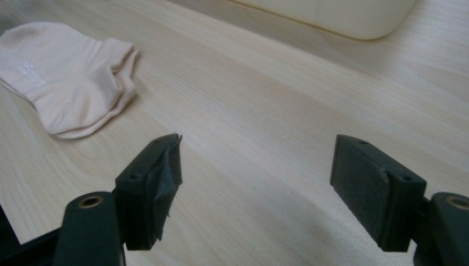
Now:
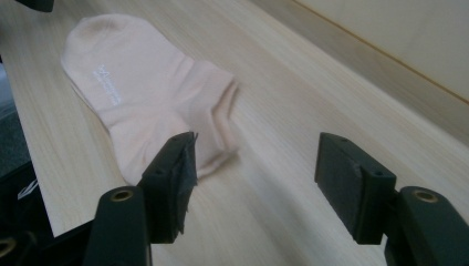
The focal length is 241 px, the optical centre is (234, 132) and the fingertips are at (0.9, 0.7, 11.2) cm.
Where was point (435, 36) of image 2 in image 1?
out of view
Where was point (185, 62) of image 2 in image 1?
[96, 45]
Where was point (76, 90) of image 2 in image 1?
[5, 85]
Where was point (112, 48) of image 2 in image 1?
[34, 48]
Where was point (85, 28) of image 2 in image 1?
[8, 37]
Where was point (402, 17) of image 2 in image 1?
out of view
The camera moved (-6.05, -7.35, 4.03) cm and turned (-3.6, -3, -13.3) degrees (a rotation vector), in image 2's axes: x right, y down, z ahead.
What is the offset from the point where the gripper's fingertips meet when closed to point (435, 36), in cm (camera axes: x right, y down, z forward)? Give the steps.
Same point in image 1: out of view, so can't triangulate
Depth ≈ 14.5 cm
Right of the camera ≈ 12.2 cm
Down from the camera ≈ -5.9 cm
Offset = (right, down, depth) − fingertips = (12.2, -5.9, 14.5) − (0.9, 0.7, 11.2) = (11.3, -6.6, 3.3) cm
Would closing now pinch that exact spot? no
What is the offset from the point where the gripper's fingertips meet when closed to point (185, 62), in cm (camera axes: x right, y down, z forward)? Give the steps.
Same point in image 1: (96, 45)
Lens distortion: small
Without the rotation = (96, 45) rotated by (3.6, 3, 13.3) degrees = (134, 2)
Disparity in y = 2 − 62 = -60 px
Pixels from centre = 2 − 132 = -130 px
Depth = (focal length × move down − pixels from centre × move ahead) ÷ disparity = (241 × (-7.35) − (-130) × 4.03) ÷ (-60) = (-1771.35 − (-523.9)) ÷ (-60) = -1247.45 ÷ (-60) = 20.8 cm
Right of the camera = (x − centre x) × depth ÷ focal length = (185 − 234) × 20.8 ÷ 241 = -4.2 cm
Down from the camera = (y − centre y) × depth ÷ focal length = (62 − 132) × 20.8 ÷ 241 = -6.0 cm
Offset = (right, down, depth) − fingertips = (-4.2, -6.0, 20.8) − (0.9, 0.7, 11.2) = (-5.1, -6.7, 9.6) cm
Would closing now pinch that exact spot? no
